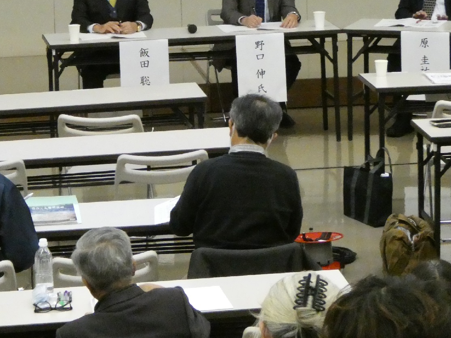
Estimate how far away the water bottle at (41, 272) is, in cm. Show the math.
Endpoints: (41, 238), (43, 299)
Physical span ≈ 22.2 cm
Apparent span = sqrt((43 - 41)^2 + (299 - 238)^2) = 61 px
Focal length ≈ 2280 px
Depth = focal length * physical span / apparent span = 2280 * 22.2 / 61 = 829.8 cm
